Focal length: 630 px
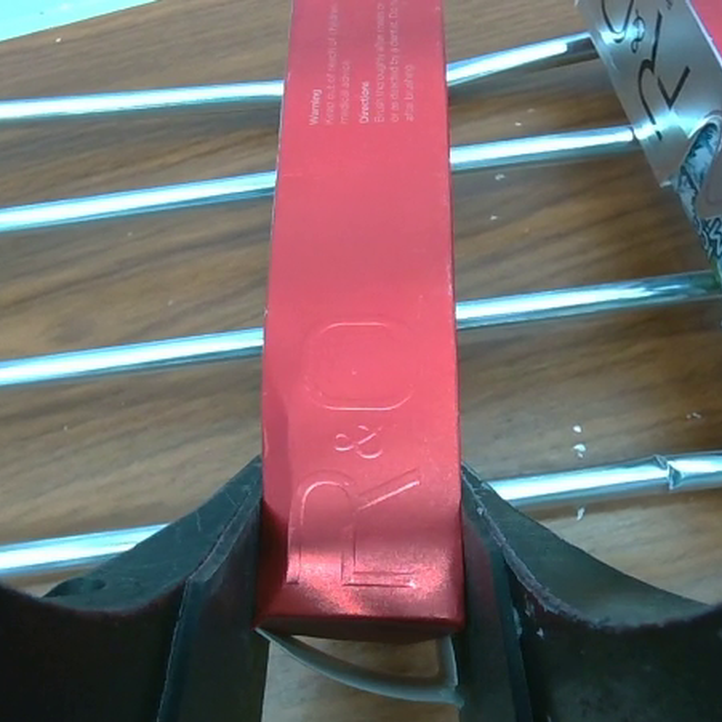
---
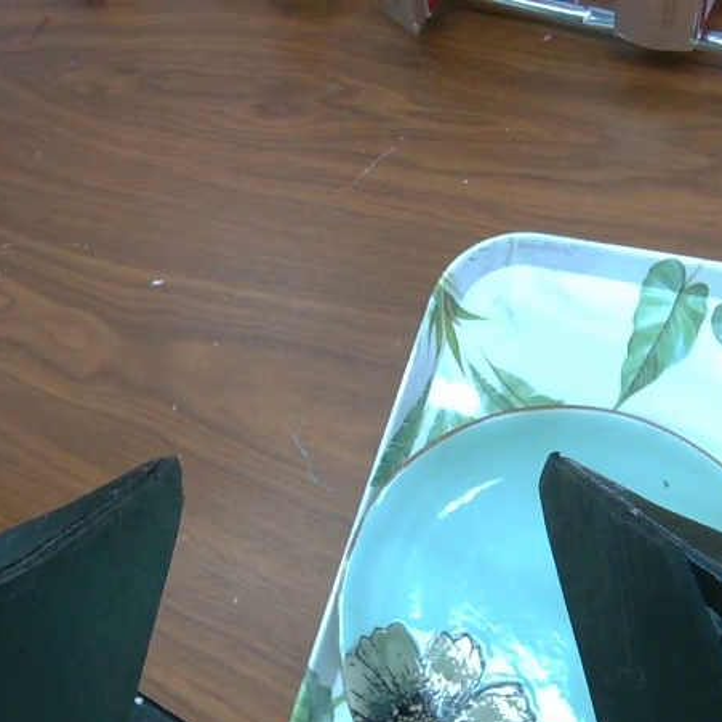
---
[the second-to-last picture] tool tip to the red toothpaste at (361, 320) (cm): 4.0
